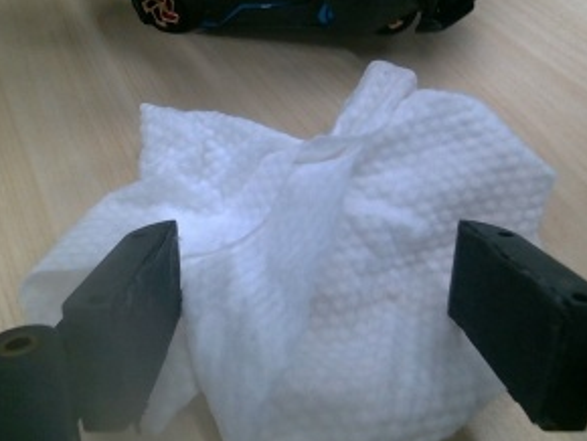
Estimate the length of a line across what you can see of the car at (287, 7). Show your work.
True span ≈ 12.9 cm
Opposite edges: (134, 7), (472, 7)
Apparent span = 472 - 134 = 338 px
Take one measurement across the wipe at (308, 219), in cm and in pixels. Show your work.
True span ≈ 9.6 cm
Opposite edges: (222, 435), (371, 65)
Apparent span = √((371 - 222)² + (435 - 65)²) = 399 px
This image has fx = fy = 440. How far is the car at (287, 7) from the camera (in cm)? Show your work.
Distance = focal length × true span / apparent span = 440 × 12.9 / 338 = 16.8 cm
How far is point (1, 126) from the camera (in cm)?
16.1
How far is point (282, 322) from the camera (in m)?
0.09
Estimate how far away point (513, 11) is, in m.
0.18
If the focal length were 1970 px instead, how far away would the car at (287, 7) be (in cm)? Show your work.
Distance = focal length × true span / apparent span = 1970 × 12.9 / 338 = 75.2 cm
